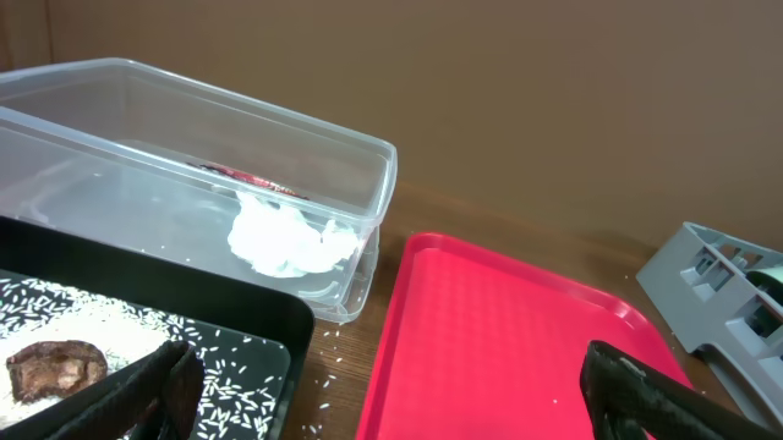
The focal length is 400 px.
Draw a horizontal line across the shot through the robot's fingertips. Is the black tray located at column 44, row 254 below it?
No.
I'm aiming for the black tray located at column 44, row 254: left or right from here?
Confirmed: left.
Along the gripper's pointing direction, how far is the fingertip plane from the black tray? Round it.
Roughly 0.16 m ahead of the tips.
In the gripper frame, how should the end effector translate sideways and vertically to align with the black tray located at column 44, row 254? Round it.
It's 0.24 m left and 0.07 m down.
